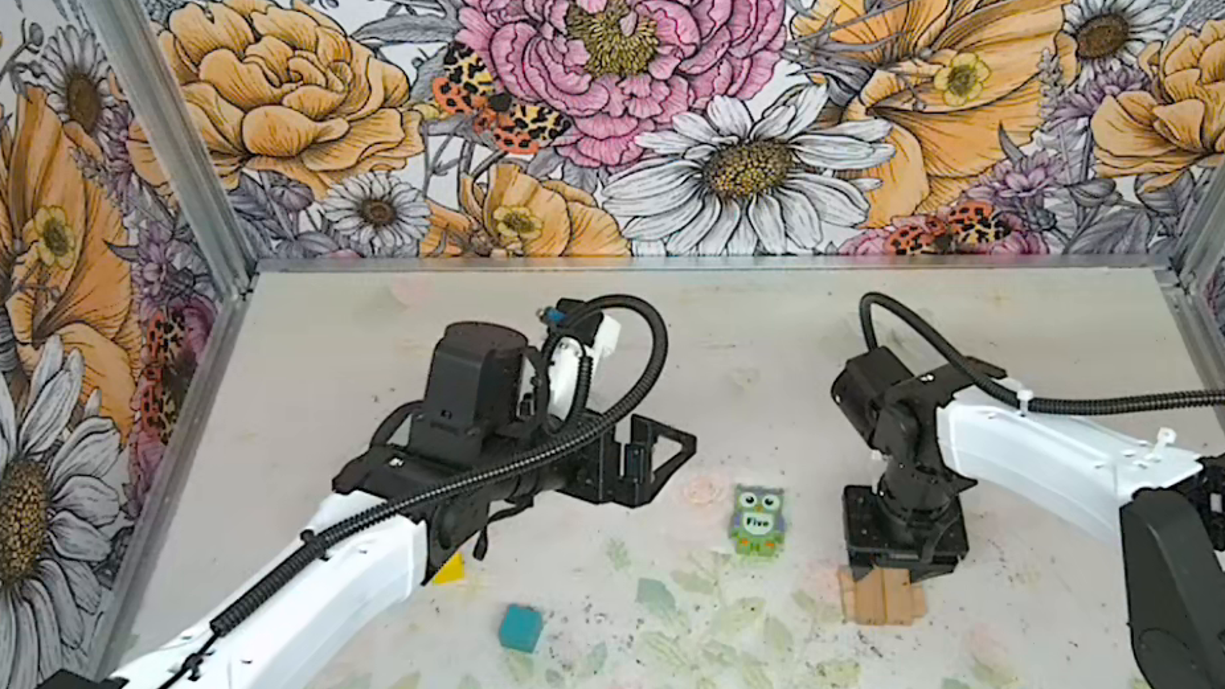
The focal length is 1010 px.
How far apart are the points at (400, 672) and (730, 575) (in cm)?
31.8
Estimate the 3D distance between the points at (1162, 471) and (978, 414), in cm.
13.4
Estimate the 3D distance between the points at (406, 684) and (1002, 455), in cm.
56.7
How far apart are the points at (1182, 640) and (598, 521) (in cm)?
58.9
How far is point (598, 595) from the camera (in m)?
0.96
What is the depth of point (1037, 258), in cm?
129.3
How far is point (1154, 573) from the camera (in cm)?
52.6
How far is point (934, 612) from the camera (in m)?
0.95
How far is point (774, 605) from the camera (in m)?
0.96
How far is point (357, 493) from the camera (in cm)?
59.6
